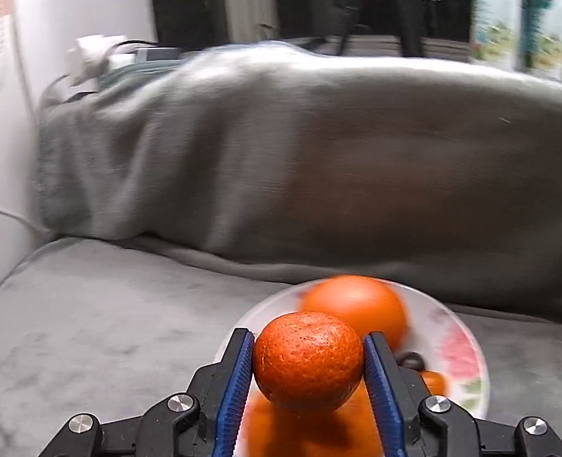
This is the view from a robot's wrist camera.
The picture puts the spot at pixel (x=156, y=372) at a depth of 24.7 cm.
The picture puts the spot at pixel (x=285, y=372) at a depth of 10.0 cm.
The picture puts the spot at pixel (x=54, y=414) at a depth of 20.9 cm.
